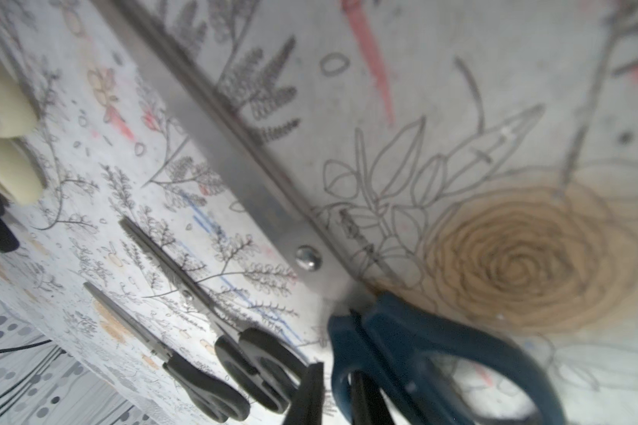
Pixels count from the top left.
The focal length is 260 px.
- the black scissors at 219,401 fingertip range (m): 0.143
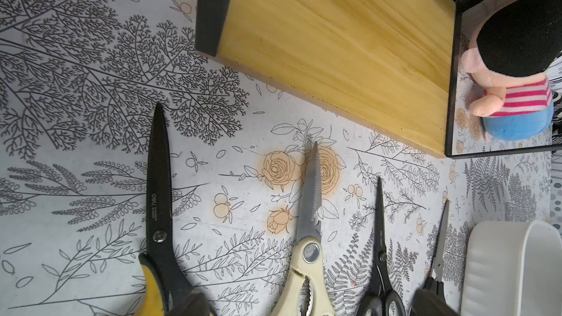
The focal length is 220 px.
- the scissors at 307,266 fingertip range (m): 0.084
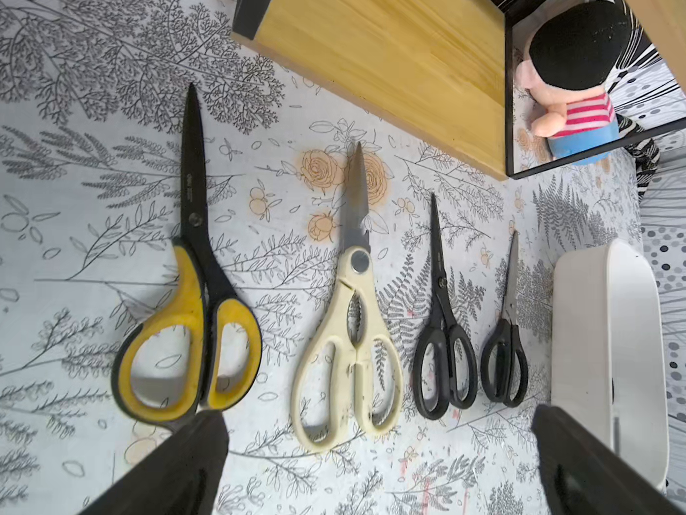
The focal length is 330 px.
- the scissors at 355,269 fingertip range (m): 0.139
